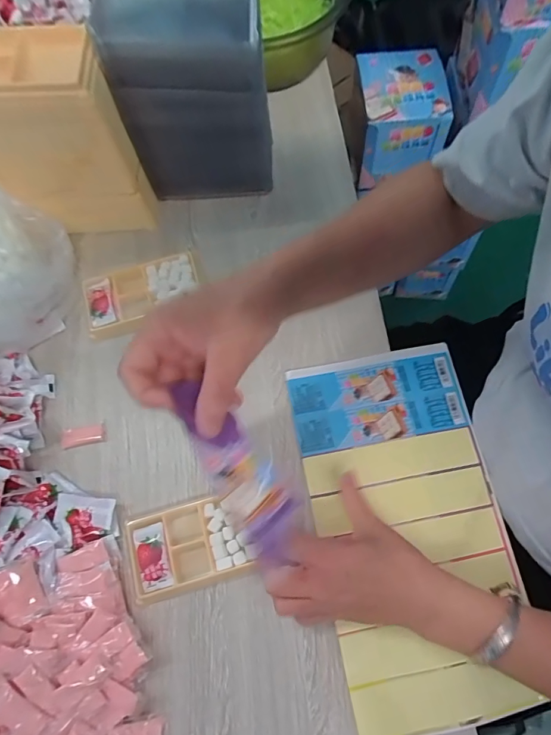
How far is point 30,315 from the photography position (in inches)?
17.84

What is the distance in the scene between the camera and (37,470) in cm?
41.7

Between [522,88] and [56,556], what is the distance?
506 mm

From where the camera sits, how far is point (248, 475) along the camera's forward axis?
38.6 centimetres

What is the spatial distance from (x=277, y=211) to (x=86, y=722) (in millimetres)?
545

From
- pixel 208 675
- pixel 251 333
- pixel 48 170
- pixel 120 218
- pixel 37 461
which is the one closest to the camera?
pixel 251 333

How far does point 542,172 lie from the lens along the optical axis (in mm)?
285

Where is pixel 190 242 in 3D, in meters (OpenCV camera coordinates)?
(-0.098, -0.140, 0.521)

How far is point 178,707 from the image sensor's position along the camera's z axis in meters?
0.310

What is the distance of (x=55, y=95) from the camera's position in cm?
39.9

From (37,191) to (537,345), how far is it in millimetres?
511

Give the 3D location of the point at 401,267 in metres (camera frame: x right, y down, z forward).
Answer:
(0.110, -0.082, 0.364)

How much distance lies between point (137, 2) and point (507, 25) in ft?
1.675

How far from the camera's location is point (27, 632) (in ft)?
1.057

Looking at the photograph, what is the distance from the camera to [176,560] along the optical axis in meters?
0.356

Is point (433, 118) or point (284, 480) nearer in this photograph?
point (284, 480)

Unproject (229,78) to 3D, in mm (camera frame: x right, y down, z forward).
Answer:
(-39, -258, 426)

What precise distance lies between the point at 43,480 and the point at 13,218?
0.281m

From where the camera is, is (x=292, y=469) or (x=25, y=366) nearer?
(x=292, y=469)

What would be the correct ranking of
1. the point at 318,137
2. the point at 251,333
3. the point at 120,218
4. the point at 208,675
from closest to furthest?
the point at 251,333 → the point at 208,675 → the point at 120,218 → the point at 318,137

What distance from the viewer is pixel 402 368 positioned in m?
0.421

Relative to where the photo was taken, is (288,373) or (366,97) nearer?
(288,373)

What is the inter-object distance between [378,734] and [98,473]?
0.341m
